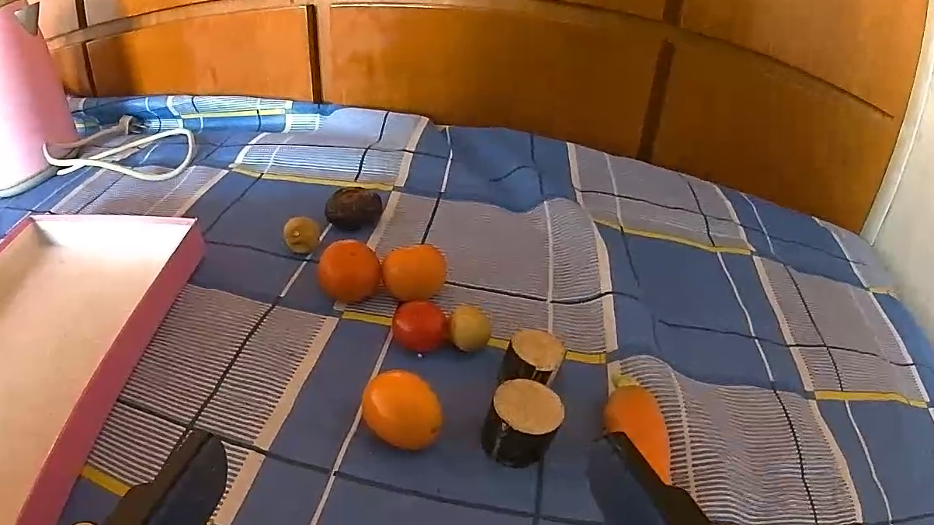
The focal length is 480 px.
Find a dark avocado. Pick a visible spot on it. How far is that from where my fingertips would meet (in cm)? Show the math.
Where the fingertips would meet: at (411, 428), depth ≈ 12.9 cm
Dark avocado: at (353, 207), depth ≈ 36.1 cm
Forward = object depth − fingertip depth = 36.1 − 12.9 = 23.2 cm
Right of the fingertips ≈ -4.2 cm
Down from the fingertips ≈ -10.5 cm
Distance = √(forward² + right² + down²) = √(23.2² + (-4.2)² + (-10.5)²) = 25.8 cm
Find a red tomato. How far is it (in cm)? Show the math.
Pixel: (419, 325)
Opposite edges: (392, 327), (448, 327)
Size in the image = 448 − 392 = 56 px
Actual size ≈ 3.1 cm
Distance = focal length × actual size / size in the image = 480 × 3.1 / 56 = 26.6 cm
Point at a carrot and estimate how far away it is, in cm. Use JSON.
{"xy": [639, 422], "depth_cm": 20.6}
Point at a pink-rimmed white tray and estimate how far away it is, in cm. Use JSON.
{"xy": [138, 314], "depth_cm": 24.6}
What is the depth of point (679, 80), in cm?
42.7
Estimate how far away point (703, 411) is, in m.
0.233
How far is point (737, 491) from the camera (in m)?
0.186
